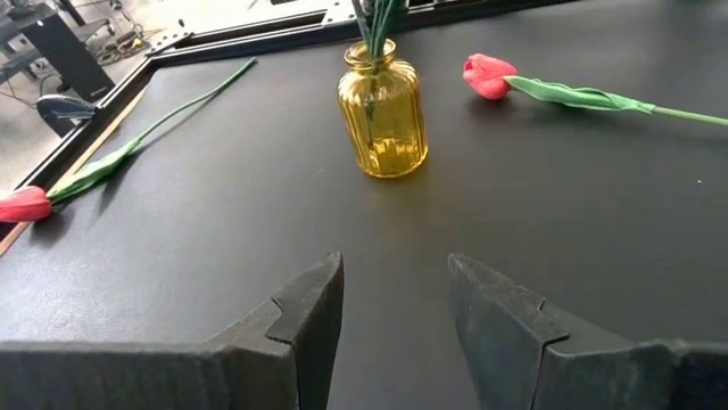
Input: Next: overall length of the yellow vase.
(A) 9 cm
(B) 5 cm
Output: (A)
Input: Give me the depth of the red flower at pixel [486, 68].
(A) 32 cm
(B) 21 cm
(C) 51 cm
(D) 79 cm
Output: (A)
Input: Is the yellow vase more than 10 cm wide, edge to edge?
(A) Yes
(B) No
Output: (B)
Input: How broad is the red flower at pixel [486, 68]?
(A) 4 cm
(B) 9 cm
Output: (A)
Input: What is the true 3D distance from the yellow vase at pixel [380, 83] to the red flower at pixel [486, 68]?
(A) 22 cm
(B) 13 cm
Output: (B)
